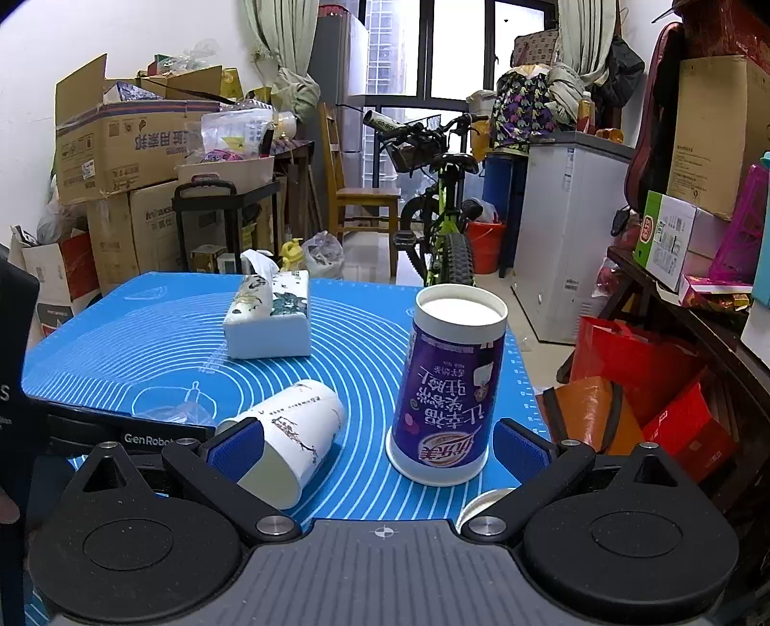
Q: Pick the item nearer the photo's right edge: the purple canister at [437, 444] or the white paper cup at [303, 418]?
Options: the purple canister | the white paper cup
A: the purple canister
Q: If a scanner bar swept this photo starting at its right side, which would it pass over sooner, the purple canister at [437, 444] or the white paper cup at [303, 418]?
Options: the white paper cup | the purple canister
A: the purple canister
Q: Which way, left or right, should you tell someone standing behind the camera and facing the same way to turn so the tissue box at [252, 335] is straight ahead?
Options: right | left
A: left
